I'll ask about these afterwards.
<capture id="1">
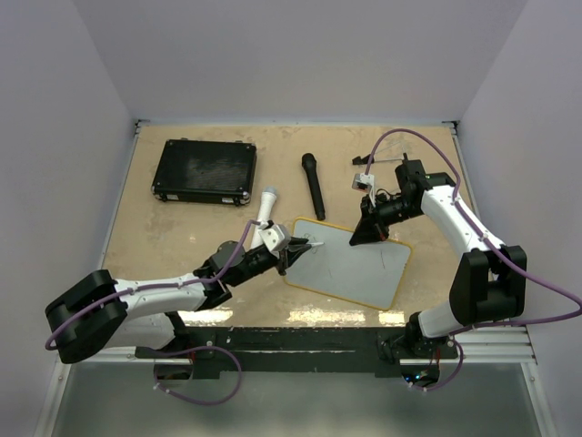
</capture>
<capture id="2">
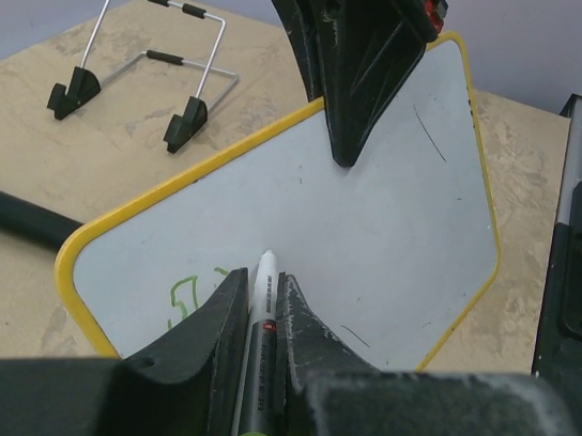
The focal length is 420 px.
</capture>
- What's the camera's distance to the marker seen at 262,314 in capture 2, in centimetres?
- about 13.5 cm
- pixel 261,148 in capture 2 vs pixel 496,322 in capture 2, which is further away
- pixel 496,322 in capture 2
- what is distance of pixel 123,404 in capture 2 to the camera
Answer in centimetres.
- about 3.9 cm
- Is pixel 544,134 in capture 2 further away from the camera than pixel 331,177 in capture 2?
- yes
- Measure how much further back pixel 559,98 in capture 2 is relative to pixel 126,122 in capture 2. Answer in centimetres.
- about 10.5 cm
